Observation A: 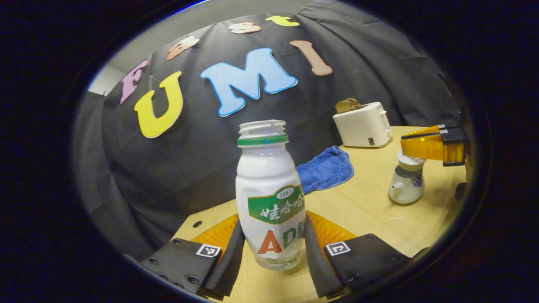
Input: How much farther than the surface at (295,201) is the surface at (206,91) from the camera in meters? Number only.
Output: 0.407
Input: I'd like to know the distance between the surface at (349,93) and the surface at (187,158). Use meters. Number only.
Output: 0.912
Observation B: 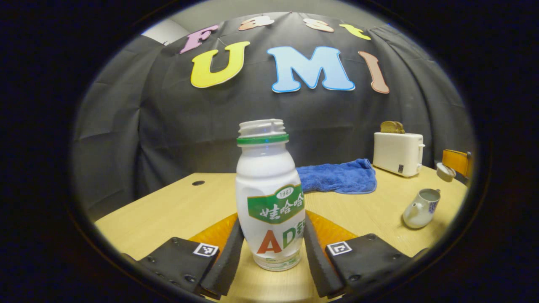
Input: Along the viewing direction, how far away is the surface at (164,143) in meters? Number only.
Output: 0.642
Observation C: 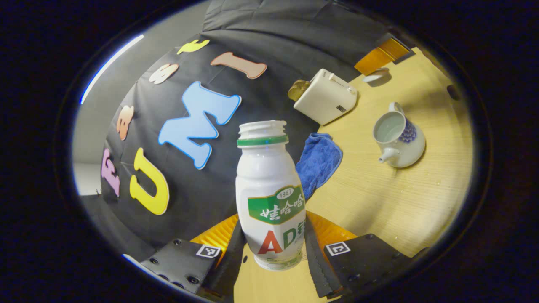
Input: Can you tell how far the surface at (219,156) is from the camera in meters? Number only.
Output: 0.543
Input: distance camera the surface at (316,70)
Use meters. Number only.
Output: 0.605
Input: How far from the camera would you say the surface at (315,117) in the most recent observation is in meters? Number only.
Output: 0.528
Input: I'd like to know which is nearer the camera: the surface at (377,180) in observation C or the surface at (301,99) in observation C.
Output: surface at (377,180) in observation C
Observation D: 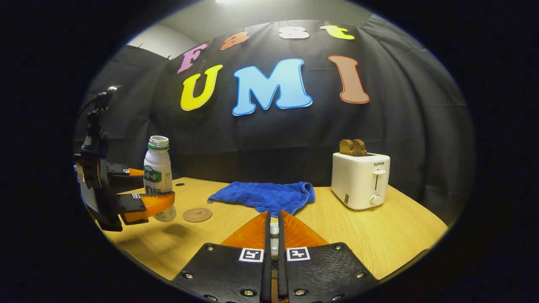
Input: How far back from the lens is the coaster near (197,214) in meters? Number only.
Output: 0.302
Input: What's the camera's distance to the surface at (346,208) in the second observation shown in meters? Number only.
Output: 0.248
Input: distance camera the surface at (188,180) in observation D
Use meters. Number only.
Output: 0.687
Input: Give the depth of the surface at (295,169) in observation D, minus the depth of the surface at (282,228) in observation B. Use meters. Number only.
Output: 0.457
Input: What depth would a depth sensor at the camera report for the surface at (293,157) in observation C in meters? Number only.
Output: 0.587
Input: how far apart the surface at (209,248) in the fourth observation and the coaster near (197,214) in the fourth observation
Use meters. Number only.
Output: 0.313
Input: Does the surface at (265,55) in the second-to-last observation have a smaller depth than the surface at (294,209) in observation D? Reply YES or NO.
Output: NO
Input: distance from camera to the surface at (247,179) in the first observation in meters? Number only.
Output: 0.091
